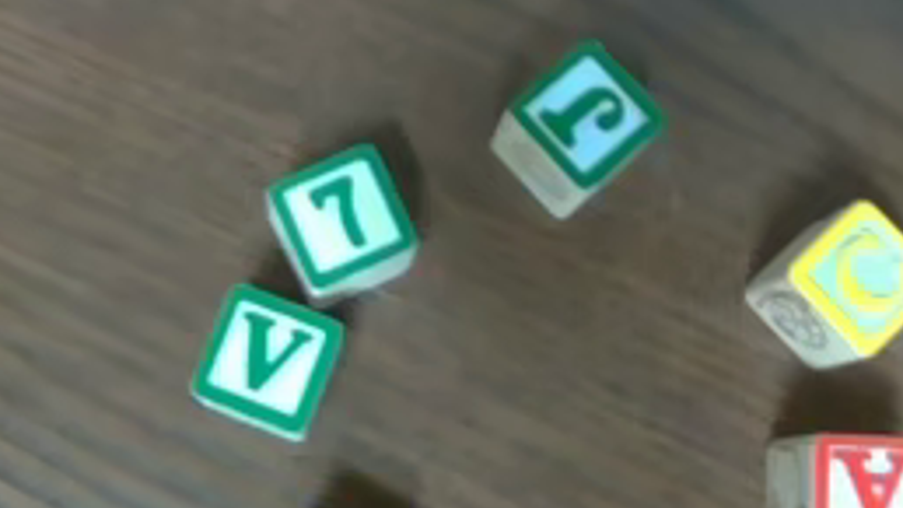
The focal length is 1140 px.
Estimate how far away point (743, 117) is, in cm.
31.8
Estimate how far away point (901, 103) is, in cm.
31.8
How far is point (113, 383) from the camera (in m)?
0.310
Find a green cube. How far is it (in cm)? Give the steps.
Pixel: (278, 341)
Endpoints: (245, 419), (292, 302)
Size in the image = sqrt((292 - 245)^2 + (419 - 302)^2) = 126 px
Actual size ≈ 3.1 cm
Distance from the camera = focal length * actual size / size in the image = 1140 * 3.1 / 126 = 28.0 cm
